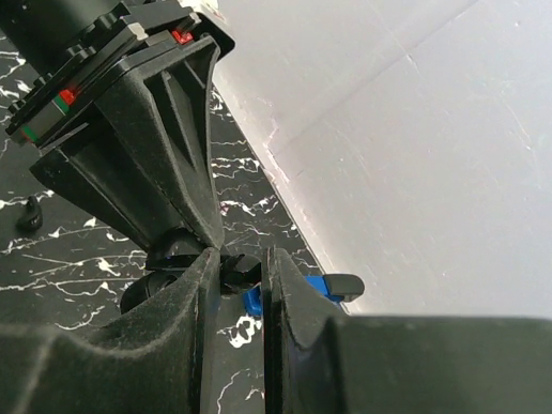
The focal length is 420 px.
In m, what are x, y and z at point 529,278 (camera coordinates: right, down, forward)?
(0.282, 0.080, 0.473)

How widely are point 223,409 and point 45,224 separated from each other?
0.216 meters

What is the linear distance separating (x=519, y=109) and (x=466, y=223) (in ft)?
0.449

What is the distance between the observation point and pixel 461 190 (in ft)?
1.638

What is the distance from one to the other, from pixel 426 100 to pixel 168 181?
1.380 ft

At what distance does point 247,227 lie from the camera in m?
0.512

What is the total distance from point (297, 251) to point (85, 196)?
15.68 inches

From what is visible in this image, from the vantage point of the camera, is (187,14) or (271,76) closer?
(187,14)

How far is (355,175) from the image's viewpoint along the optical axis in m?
0.567

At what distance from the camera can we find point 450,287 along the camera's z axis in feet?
1.710

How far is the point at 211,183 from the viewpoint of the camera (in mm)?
199

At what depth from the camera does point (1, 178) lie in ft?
1.079

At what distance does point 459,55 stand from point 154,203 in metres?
0.424

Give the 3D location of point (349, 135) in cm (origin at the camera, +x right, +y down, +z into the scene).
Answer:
(9.7, -9.5, 56.3)

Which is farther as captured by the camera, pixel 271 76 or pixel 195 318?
pixel 271 76

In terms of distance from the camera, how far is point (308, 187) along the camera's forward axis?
607 mm

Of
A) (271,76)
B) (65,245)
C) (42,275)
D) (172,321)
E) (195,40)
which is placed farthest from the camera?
(271,76)

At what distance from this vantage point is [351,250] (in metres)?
0.586

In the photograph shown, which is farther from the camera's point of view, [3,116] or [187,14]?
[3,116]

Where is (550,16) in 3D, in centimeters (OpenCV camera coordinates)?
(27.9, -19.4, 43.1)

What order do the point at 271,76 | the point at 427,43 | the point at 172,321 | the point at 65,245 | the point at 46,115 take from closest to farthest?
the point at 172,321, the point at 46,115, the point at 65,245, the point at 427,43, the point at 271,76

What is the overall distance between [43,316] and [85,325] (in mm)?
31

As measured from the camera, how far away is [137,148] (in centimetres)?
16.5
